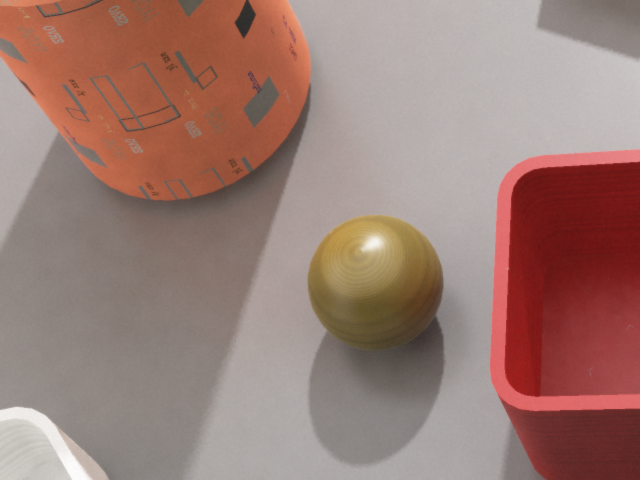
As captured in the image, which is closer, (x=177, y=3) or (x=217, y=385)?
(x=177, y=3)

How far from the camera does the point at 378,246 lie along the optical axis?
51.3 cm

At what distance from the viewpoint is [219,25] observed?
522 mm

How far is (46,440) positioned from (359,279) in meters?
0.107

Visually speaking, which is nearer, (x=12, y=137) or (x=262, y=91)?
(x=262, y=91)

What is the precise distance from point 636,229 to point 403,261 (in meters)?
0.068

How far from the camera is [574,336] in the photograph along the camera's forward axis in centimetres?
52.3

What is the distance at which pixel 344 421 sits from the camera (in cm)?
53.4

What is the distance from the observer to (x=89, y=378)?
56.5 centimetres

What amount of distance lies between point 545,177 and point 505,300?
0.040 metres

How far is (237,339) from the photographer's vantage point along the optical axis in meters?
0.557

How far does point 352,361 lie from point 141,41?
0.116m

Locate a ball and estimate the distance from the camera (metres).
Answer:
(375, 282), 0.510 metres

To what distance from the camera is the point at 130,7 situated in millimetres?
493

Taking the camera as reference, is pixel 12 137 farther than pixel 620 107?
Yes

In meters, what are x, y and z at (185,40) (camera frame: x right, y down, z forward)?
(-0.038, -0.057, 0.514)

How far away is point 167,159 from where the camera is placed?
21.90 inches

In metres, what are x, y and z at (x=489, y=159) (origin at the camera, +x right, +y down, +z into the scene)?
(0.053, -0.025, 0.561)
